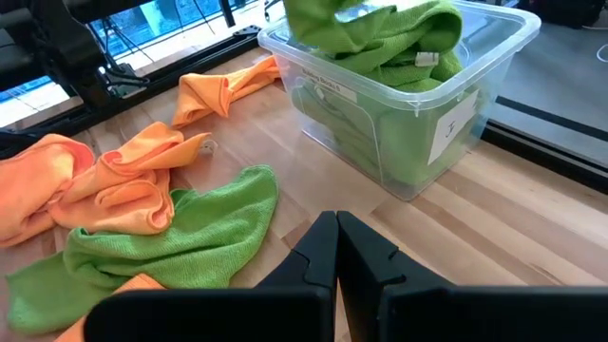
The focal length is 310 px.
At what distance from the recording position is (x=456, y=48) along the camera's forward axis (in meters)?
0.34

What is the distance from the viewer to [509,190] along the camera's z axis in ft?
1.10

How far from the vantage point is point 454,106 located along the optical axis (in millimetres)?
270

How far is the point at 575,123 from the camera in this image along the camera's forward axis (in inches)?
61.19

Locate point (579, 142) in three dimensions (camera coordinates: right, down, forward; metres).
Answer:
(1.285, -0.143, 1.468)

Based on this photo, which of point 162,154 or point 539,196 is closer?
point 539,196

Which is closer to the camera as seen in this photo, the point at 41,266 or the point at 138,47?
the point at 41,266

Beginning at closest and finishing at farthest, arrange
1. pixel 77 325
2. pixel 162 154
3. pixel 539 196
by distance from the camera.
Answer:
pixel 77 325 → pixel 539 196 → pixel 162 154

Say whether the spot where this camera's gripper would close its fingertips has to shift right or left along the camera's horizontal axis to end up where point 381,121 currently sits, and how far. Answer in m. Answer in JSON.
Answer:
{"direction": "right", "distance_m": 0.054}

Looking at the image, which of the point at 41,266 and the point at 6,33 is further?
the point at 6,33

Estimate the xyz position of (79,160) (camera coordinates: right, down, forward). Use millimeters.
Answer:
(-351, -19, 463)

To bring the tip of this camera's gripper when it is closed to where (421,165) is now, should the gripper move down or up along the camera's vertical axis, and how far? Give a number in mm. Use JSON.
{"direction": "up", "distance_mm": 25}

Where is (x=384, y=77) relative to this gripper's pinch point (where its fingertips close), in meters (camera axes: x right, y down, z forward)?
(0.062, -0.113, 0.197)

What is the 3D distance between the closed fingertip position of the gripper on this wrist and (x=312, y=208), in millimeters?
256

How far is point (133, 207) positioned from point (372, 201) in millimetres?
301

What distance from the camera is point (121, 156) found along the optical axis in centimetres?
43.5

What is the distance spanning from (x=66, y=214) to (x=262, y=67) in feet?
1.25

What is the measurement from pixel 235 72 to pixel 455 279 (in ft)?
1.85

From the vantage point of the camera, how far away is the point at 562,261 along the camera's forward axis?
0.902 feet

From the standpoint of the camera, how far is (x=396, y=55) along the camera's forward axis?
0.31 m

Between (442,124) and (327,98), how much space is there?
0.422 feet

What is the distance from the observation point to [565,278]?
10.42 inches

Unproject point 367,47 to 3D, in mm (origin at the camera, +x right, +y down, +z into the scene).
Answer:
(53, -117, 289)

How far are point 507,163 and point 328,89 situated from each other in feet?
0.75

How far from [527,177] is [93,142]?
0.67 metres

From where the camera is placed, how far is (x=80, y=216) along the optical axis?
0.40 meters

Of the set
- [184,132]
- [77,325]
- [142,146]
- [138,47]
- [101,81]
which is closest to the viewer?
[77,325]
